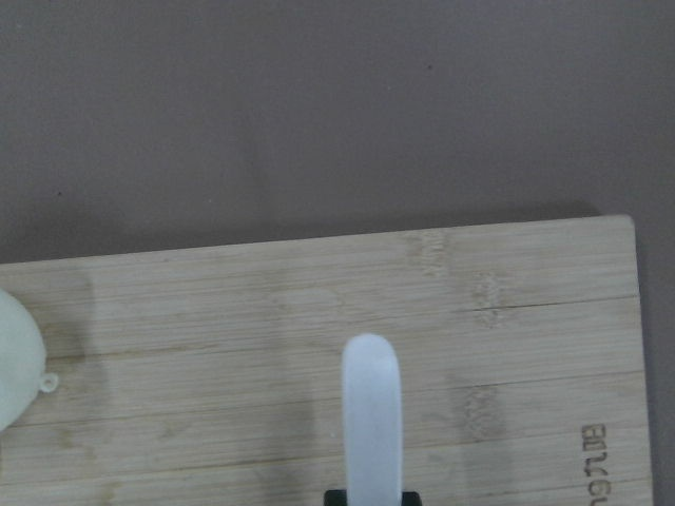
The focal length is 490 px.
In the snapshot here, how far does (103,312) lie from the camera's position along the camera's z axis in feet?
0.630

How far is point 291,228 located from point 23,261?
113 mm

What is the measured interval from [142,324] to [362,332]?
0.284ft

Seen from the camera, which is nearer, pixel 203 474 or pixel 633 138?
pixel 203 474

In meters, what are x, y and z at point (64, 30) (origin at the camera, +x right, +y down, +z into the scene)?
(-0.115, -0.095, 0.206)

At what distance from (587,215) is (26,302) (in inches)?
9.26

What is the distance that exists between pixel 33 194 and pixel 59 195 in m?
0.011

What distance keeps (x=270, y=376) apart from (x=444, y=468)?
7.9 cm

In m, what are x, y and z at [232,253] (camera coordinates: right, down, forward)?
(-0.042, -0.001, 0.195)

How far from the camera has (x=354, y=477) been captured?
0.144m

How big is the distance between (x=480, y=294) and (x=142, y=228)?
0.143 m

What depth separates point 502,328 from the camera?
198 mm

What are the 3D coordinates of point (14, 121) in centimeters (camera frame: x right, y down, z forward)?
(-13.6, -5.6, 20.5)

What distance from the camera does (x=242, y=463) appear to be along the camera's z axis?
0.194 meters

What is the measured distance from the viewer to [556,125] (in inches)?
8.47

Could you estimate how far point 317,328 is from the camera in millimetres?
195

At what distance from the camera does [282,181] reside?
21.0 cm

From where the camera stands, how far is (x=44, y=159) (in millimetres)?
206

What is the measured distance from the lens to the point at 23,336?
0.172 m

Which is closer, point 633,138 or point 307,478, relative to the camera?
point 307,478
